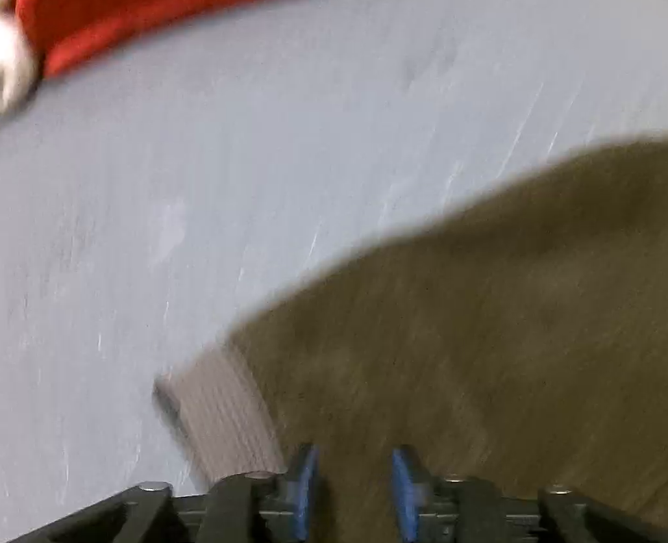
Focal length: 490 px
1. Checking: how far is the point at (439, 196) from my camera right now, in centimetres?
34.4
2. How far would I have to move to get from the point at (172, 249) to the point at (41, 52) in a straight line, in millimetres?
610
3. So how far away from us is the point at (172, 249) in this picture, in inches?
13.4
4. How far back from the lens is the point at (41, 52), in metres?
0.652
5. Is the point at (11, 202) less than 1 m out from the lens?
Yes.
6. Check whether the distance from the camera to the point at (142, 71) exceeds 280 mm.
Yes.
